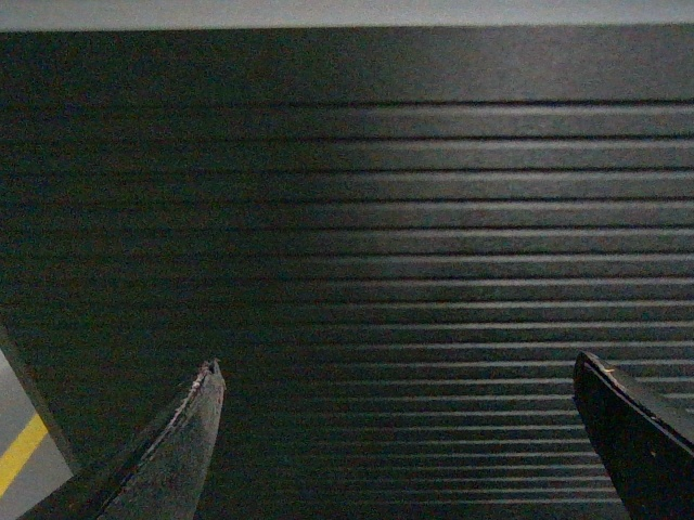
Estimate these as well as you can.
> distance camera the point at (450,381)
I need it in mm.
396 mm
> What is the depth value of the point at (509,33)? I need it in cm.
25.9 cm
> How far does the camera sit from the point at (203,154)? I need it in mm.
296 mm
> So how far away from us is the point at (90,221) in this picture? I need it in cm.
32.2 cm
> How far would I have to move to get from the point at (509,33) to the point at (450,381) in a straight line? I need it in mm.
281 mm
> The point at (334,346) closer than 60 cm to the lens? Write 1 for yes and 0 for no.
1
